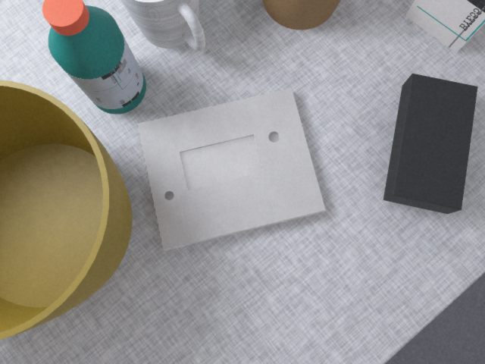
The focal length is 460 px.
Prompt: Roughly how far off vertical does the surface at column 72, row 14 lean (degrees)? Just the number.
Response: 90

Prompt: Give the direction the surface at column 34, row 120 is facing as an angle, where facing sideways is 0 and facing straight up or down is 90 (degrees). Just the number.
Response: 7

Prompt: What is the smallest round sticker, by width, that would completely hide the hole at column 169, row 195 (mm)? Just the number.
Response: 9

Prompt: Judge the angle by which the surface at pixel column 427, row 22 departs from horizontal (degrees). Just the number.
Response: 90

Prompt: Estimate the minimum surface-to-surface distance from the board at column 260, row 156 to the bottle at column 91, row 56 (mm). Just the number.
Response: 21

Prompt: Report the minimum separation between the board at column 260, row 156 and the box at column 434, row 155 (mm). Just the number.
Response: 60

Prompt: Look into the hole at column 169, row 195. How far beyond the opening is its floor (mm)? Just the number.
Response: 6

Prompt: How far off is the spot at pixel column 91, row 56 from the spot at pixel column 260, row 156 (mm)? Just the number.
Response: 177

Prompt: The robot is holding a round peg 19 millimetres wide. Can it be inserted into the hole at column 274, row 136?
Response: nope

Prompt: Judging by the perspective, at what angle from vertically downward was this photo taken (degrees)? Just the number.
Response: 11

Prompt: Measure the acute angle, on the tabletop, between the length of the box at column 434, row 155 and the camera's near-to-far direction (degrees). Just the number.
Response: 15

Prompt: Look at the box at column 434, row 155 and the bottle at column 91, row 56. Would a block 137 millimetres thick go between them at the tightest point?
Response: yep

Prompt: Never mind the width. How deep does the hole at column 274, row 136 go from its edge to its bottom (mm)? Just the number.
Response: 5

